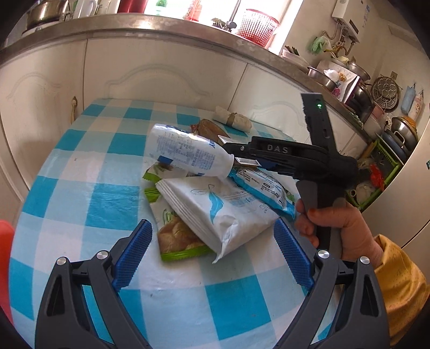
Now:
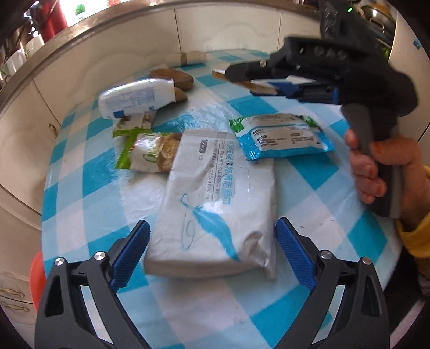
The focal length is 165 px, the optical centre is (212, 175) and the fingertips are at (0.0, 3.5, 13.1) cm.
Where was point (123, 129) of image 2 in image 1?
[158, 176]
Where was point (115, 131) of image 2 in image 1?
[147, 173]
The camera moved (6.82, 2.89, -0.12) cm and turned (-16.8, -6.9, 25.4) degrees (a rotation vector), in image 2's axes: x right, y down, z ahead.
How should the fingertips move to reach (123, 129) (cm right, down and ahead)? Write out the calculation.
In image 1: (158, 176)
Lens distortion: too large to triangulate
Depth by eye ≈ 17.8 cm
Right of the camera ≈ -11.1 cm
Down from the camera ≈ -5.7 cm
Offset = (right, down, depth) - fingertips = (-11.1, -5.7, 17.8) - (0.0, 3.5, 13.1) = (-11.1, -9.2, 4.7) cm
Between the fingers? no
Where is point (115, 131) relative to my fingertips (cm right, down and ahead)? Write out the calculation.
In image 1: (147, 173)
Lens distortion: too large to triangulate
Depth by eye ≈ 17.9 cm
Right of the camera ≈ -12.4 cm
Down from the camera ≈ -5.6 cm
Offset = (right, down, depth) - fingertips = (-12.4, -5.6, 17.9) - (0.0, 3.5, 13.1) = (-12.4, -9.1, 4.8) cm
Between the fingers? no
